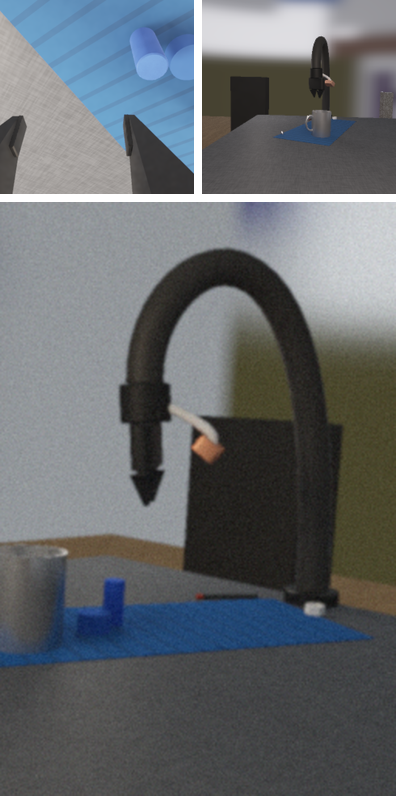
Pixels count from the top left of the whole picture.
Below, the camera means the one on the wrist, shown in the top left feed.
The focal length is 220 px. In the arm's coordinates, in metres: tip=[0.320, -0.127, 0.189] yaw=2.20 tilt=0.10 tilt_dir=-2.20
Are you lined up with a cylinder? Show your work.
Cylinder: at (148, 54)
Spot straight below the gripper: (90, 10)
Error right in the picture ≈ 0.051 m
Error up in the picture ≈ -0.020 m
Picture right, in the arm's axes = (cos(yaw), sin(yaw)) = (cos(2.20), sin(2.20)) = (-0.589, 0.808)
Picture up, in the arm's axes = (-sin(yaw), cos(yaw)) = (-0.808, -0.589)
Move = error right * picture right + error up * picture up = 0.051 * (-0.589, 0.808) + (-0.020) * (-0.808, -0.589) = (-0.014, 0.053) m
Goal = tip + move = (0.320, -0.127) + (-0.014, 0.053) = (0.306, -0.074) m
Length of the move = sqrt((-0.014)^2 + 0.053^2) = 0.055 m
Lined up (within 0.02 m)? 0.055 >= 0.02, so no
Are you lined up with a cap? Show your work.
Cap: at (188, 57)
Spot straight below the gripper: (90, 10)
Error right in the picture ≈ 0.100 m
Error up in the picture ≈ -0.041 m
Picture right, in the arm's axes = (cos(yaw), sin(yaw)) = (cos(2.20), sin(2.20)) = (-0.589, 0.808)
Picture up, in the arm's axes = (-sin(yaw), cos(yaw)) = (-0.808, -0.589)
Move = error right * picture right + error up * picture up = 0.100 * (-0.589, 0.808) + (-0.041) * (-0.808, -0.589) = (-0.026, 0.105) m
Goal = tip + move = (0.320, -0.127) + (-0.026, 0.105) = (0.294, -0.022) m
Length of the move = sqrt((-0.026)^2 + 0.105^2) = 0.108 m
Lined up (within 0.02 m)? 0.108 >= 0.02, so no
